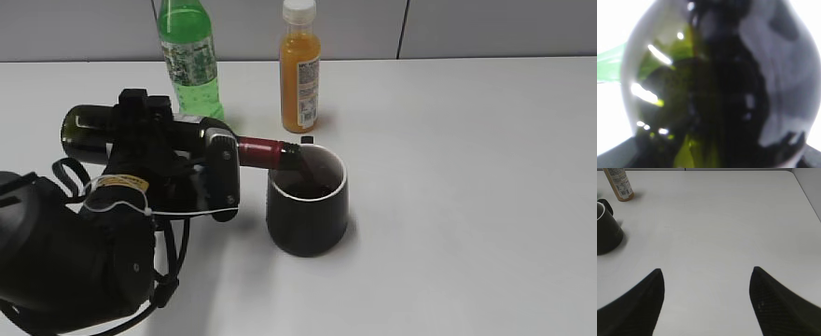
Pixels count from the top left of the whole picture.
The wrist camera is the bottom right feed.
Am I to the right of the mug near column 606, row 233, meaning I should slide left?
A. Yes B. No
A
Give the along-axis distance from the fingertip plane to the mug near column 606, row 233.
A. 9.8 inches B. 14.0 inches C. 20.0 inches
A
